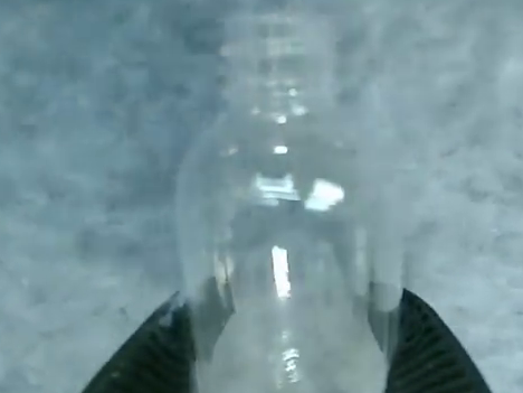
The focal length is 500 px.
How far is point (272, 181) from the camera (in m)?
0.105
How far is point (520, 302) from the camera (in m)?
0.122
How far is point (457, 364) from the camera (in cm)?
9.2
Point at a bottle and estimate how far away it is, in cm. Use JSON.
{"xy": [291, 253], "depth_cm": 10.9}
